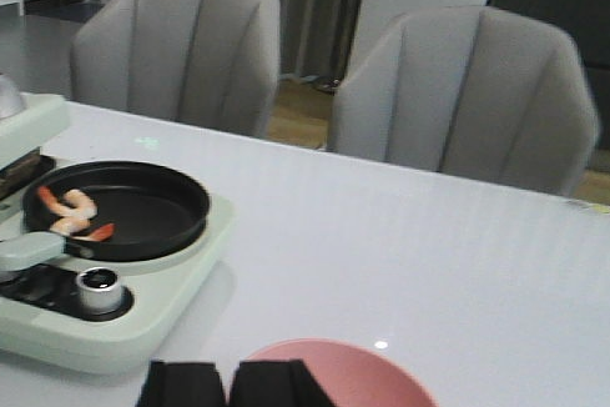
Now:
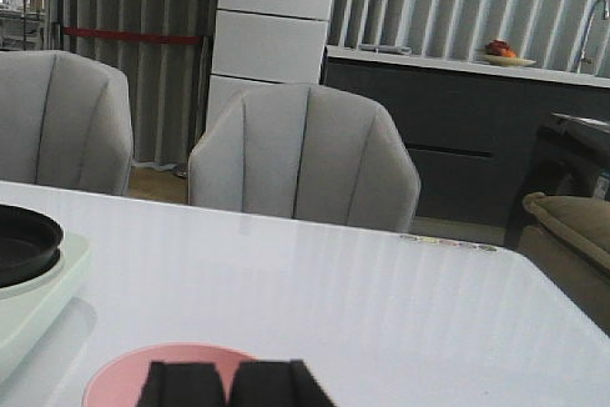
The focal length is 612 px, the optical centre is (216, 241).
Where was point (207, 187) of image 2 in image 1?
[352, 127]
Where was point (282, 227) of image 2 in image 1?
[431, 184]
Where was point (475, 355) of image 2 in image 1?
out of view
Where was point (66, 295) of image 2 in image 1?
[210, 265]
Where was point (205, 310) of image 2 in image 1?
[343, 283]
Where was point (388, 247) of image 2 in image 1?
[553, 217]
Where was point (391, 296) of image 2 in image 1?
[550, 281]
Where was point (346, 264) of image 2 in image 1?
[502, 236]
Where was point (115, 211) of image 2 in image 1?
[258, 158]
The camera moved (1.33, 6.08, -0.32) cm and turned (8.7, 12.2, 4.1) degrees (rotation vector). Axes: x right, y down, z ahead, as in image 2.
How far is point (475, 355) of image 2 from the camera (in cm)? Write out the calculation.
In image 1: out of view, so can't triangulate
Estimated depth: about 58.0 cm
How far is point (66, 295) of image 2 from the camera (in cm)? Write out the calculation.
In image 1: (210, 265)
Lens distortion: small
With the camera's turn undone = (210, 265) rotated by (-8.7, -12.2, -4.1) degrees = (81, 367)
Parallax in y = 367 - 295 = 72 px
Pixels from centre = 367 - 241 = 126 px
Depth = (focal length * move down - pixels from centre * move ahead) / parallax = (612 * 6.08 - 126 * (-0.32)) / 72 = (3720.96 - (-40.32)) / 72 = 3761.28 / 72 = 52.2 cm
